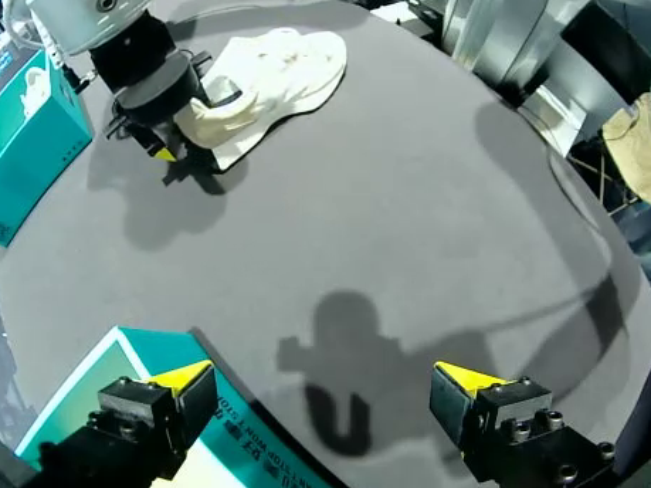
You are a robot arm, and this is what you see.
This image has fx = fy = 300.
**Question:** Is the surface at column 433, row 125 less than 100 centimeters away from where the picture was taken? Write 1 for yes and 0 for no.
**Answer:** 1

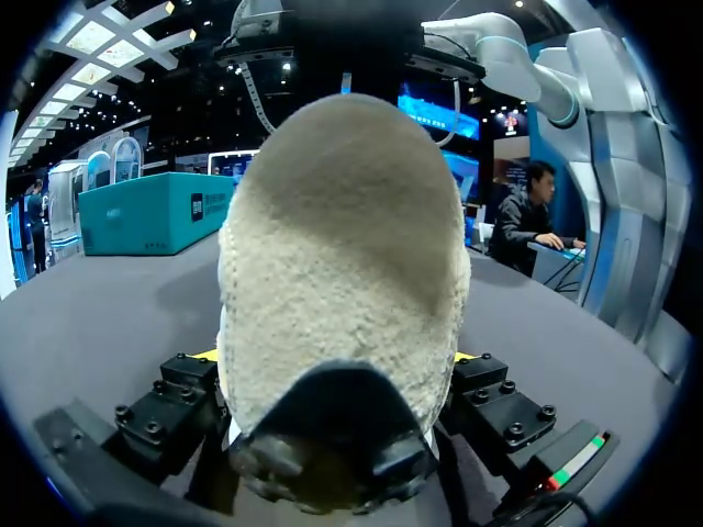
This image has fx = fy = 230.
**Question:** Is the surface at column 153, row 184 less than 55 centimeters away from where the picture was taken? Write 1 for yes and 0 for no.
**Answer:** 1

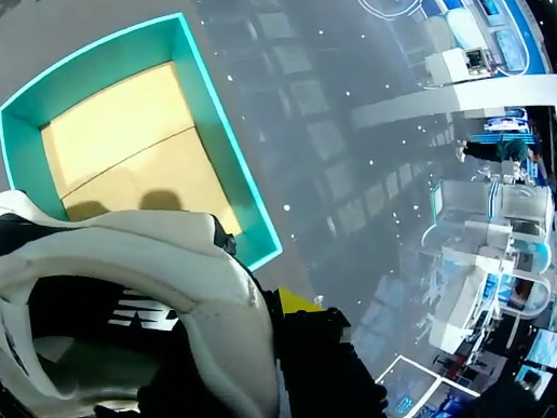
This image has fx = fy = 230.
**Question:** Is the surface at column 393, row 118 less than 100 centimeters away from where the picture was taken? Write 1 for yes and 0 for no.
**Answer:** 1

